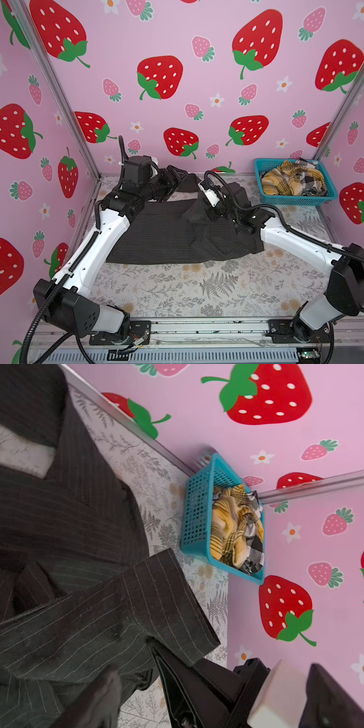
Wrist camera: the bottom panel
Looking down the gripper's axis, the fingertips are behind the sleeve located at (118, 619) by 9.6 cm.
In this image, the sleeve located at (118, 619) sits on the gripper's left.
